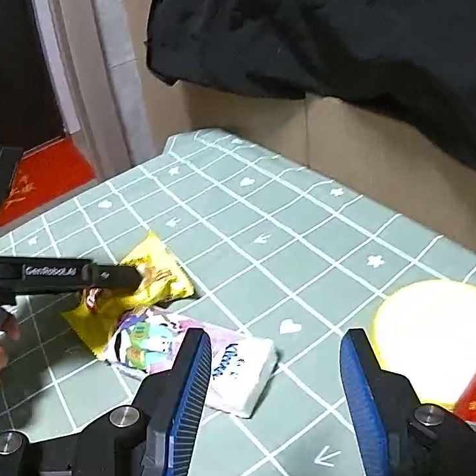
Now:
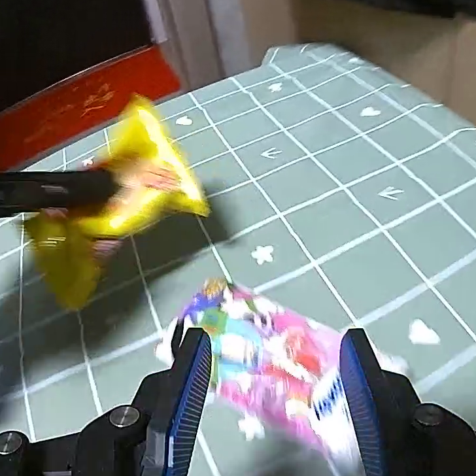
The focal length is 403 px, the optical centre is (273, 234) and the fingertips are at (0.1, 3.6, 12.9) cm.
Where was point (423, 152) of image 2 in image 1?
[287, 206]
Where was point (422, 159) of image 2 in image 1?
[286, 211]
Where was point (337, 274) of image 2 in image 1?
[226, 298]
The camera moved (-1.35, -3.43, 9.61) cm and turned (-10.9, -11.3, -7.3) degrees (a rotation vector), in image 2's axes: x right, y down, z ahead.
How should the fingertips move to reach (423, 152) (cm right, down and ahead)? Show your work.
Match in image 1: (287, 206)
Lens distortion: too large to triangulate
Depth by eye ≈ 28.9 cm
Right of the camera ≈ 11.5 cm
Down from the camera ≈ -6.3 cm
From the fingertips = (right, down, depth) - fingertips = (11.5, -6.3, 28.9) - (0.1, 3.6, 12.9) = (11.4, -9.9, 16.0) cm
Is that point where the fingertips would close? no
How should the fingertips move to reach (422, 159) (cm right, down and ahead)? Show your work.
Match in image 1: (286, 211)
Lens distortion: too large to triangulate
Depth by eye ≈ 28.5 cm
Right of the camera ≈ 11.2 cm
Down from the camera ≈ -5.7 cm
From the fingertips = (right, down, depth) - fingertips = (11.2, -5.7, 28.5) - (0.1, 3.6, 12.9) = (11.1, -9.3, 15.6) cm
Is that point where the fingertips would close? no
